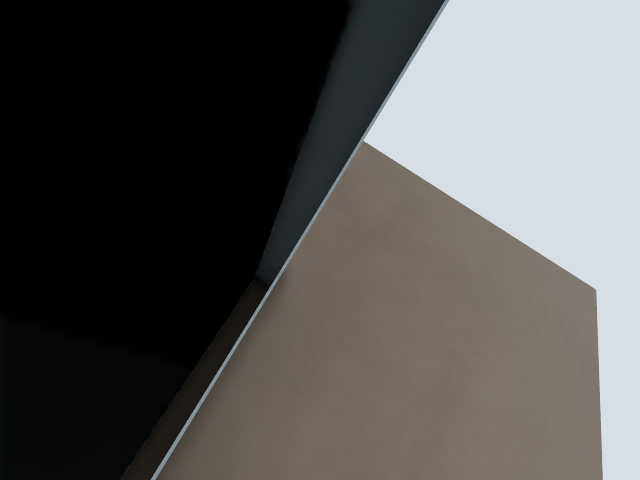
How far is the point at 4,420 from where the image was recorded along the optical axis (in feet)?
0.37

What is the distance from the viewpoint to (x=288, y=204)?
1.539 feet

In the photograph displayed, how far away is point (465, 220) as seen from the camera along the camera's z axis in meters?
1.17

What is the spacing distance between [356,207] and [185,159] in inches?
36.46

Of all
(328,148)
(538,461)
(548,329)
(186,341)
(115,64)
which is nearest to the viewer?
(115,64)

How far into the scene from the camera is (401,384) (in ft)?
2.71

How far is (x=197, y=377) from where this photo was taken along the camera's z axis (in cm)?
68.9

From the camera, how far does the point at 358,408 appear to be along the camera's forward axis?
0.77m

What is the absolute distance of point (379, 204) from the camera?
1.07m

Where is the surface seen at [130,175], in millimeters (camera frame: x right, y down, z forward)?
(-63, -22, 99)

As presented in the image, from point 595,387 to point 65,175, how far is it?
1.49m

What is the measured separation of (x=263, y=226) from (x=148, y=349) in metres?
0.23

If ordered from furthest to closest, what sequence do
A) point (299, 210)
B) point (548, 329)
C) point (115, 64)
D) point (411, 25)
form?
1. point (548, 329)
2. point (299, 210)
3. point (411, 25)
4. point (115, 64)

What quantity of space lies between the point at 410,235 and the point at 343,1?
0.92 meters

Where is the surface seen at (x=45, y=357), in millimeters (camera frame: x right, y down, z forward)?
(-105, 45, 113)

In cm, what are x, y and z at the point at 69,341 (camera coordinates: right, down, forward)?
(-10.4, 4.2, 12.2)

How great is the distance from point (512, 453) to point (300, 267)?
31.61 inches

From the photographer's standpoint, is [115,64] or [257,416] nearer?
[115,64]

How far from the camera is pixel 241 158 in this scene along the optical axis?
0.19m

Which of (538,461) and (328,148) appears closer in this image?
(328,148)

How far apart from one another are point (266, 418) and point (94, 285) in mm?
708

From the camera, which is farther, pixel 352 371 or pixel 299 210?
pixel 352 371

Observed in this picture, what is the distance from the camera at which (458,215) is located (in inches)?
45.87
